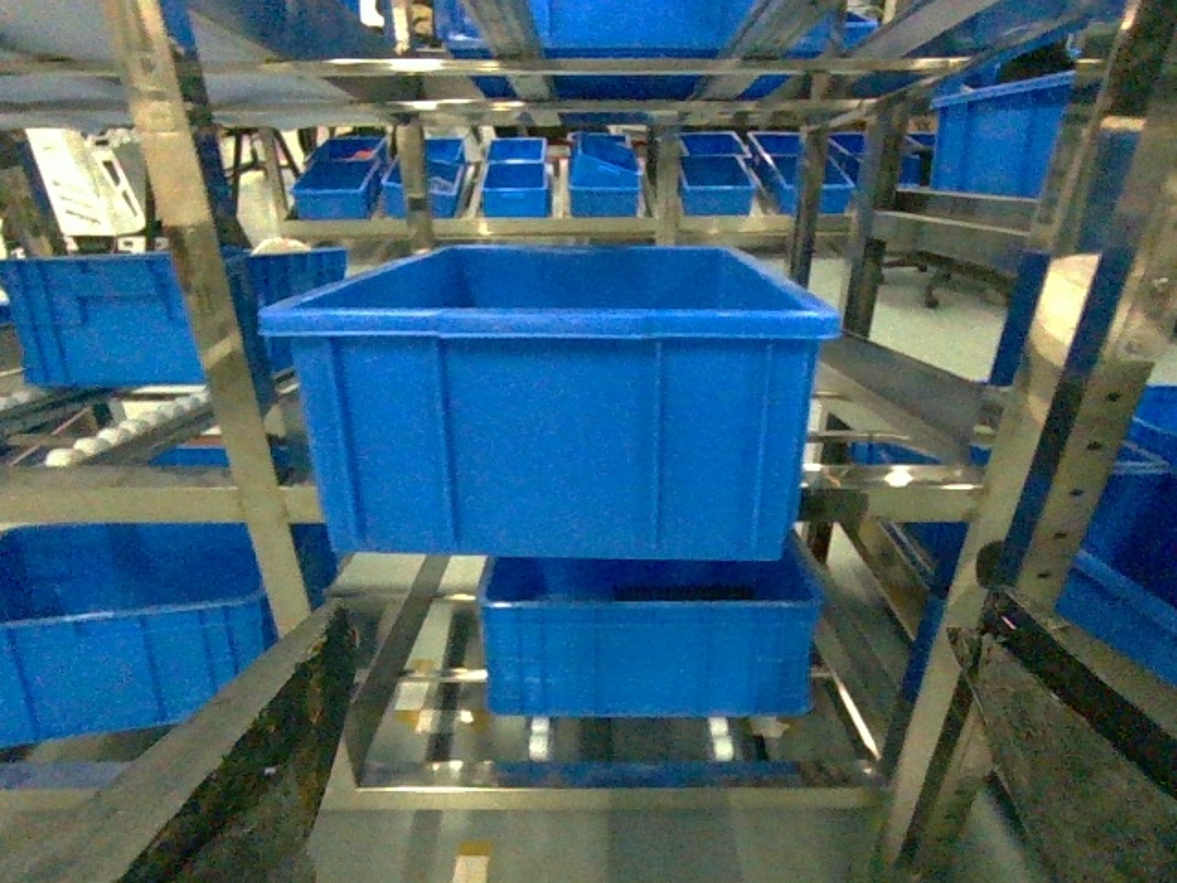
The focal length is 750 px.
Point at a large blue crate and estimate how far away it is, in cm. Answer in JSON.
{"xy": [591, 403], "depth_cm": 45.5}
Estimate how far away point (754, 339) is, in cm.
43.6
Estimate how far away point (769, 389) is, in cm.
44.9
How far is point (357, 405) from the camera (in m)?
0.462
